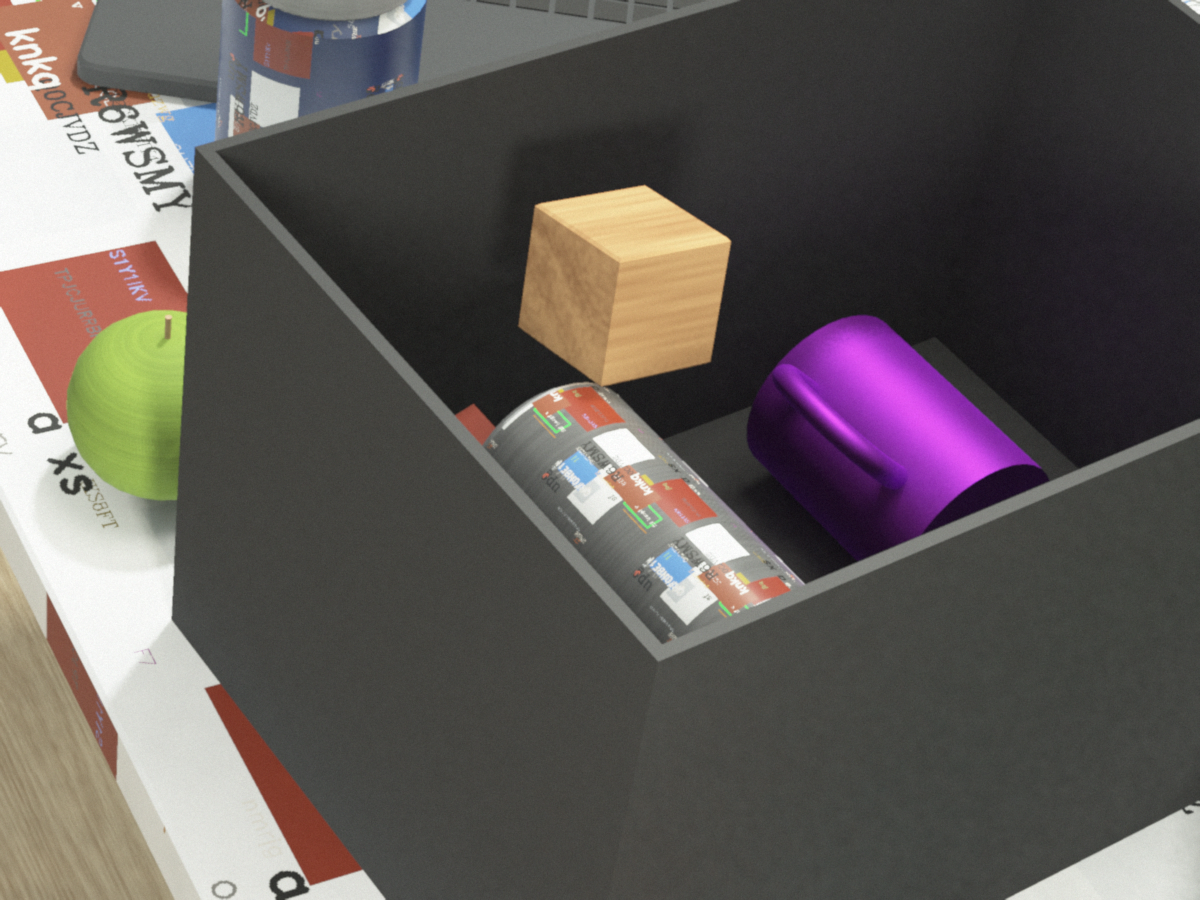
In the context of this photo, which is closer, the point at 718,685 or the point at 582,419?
the point at 718,685

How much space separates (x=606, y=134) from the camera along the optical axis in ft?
3.480

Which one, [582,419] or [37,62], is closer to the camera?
[582,419]

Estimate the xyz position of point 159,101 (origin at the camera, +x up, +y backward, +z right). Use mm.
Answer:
(159, -1336, -201)

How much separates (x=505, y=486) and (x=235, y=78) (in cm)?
43.8

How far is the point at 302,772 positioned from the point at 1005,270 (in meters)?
0.384

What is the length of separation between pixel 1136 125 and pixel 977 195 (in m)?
0.107

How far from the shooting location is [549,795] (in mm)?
884

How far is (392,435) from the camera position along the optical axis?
89.6cm

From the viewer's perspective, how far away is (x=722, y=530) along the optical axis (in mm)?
924

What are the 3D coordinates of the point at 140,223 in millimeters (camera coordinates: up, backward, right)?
(98, -1268, -200)

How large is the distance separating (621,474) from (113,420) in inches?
9.84

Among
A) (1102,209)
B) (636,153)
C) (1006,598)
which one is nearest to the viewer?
(1006,598)

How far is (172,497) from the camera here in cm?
112.2

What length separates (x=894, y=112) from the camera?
3.794 ft

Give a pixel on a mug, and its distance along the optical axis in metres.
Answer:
(879,439), 1.118 metres

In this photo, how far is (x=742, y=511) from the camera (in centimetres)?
117.8

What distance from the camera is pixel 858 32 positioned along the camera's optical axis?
3.644ft
